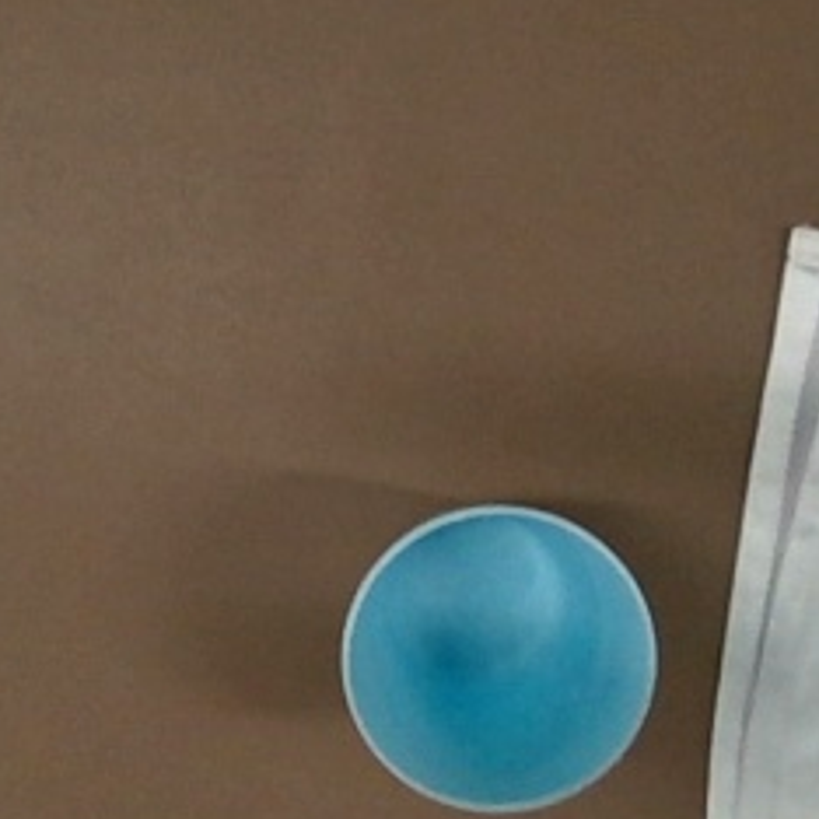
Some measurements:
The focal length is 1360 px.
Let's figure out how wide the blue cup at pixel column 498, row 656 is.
~85 mm.
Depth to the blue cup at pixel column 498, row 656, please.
~416 mm.
